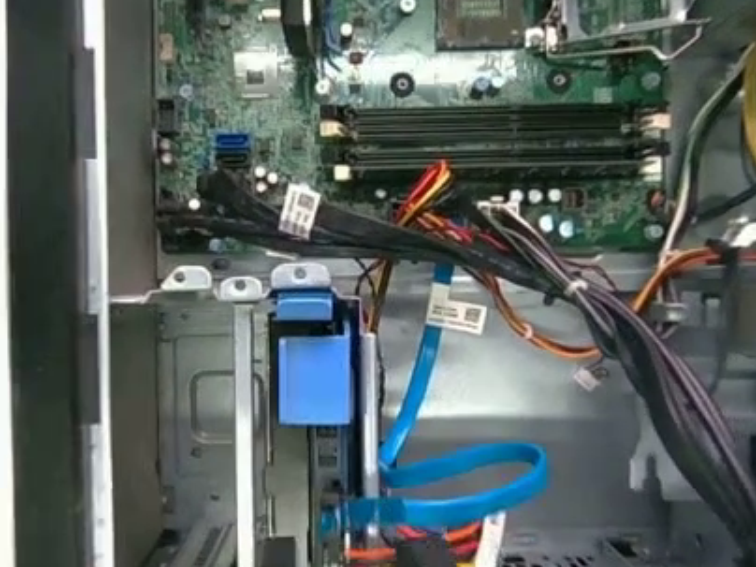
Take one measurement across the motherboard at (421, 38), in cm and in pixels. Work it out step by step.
Real span ≈ 23.5 cm
Opposite edges: (158, 37), (652, 40)
Apparent span = √((652 − 158)² + (40 − 37)²) = 494 px
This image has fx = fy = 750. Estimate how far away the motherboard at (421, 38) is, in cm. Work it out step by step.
Depth = focal length × real span ÷ apparent span = 750 × 23.5 ÷ 494 = 35.7 cm
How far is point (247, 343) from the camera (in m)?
0.225
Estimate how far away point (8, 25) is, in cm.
20.8
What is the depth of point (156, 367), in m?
0.379
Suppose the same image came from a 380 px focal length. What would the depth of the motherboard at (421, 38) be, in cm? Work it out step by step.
Depth = focal length × real span ÷ apparent span = 380 × 23.5 ÷ 494 = 18.1 cm
